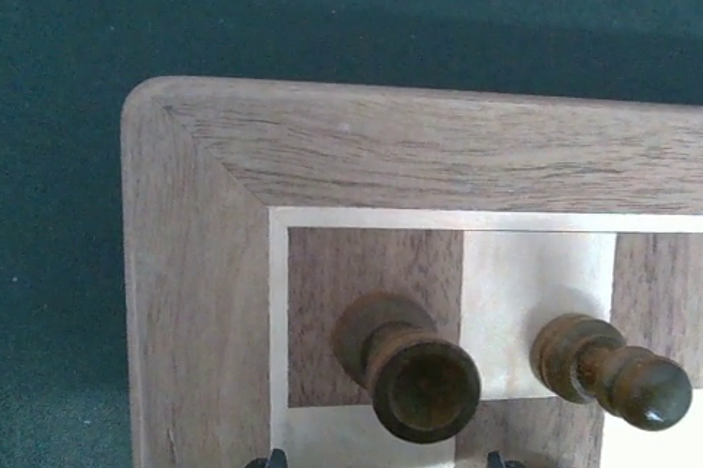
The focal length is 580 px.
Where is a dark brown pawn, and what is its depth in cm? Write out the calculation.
Pixel: (582, 360)
Edge pixels: (537, 336), (686, 411)
Size in the image = √((686 − 537)² + (411 − 336)²) = 167 px
Actual size ≈ 2.8 cm
Distance from the camera = focal length × actual size ÷ size in the image = 580 × 2.8 ÷ 167 = 9.7 cm
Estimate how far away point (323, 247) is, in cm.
9.5
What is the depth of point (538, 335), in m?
0.10
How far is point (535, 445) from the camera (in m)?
0.11
